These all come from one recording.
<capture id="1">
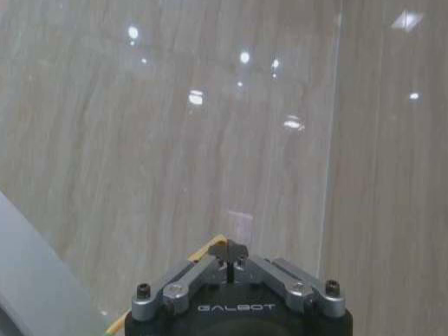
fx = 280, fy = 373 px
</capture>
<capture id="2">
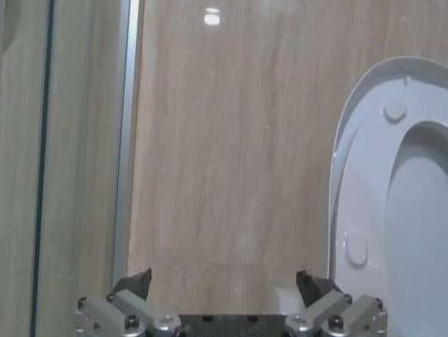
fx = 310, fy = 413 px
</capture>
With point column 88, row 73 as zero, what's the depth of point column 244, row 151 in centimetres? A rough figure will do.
19
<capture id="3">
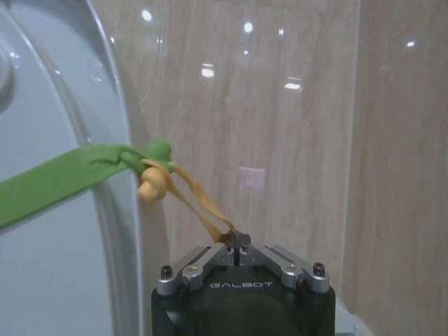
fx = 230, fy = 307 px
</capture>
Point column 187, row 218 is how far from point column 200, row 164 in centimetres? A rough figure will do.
11
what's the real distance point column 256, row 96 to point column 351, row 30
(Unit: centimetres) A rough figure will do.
29
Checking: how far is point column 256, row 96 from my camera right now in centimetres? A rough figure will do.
60
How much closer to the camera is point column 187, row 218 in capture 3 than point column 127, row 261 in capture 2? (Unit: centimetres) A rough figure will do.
21
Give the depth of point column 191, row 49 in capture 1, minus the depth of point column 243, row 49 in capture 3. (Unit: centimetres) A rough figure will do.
21
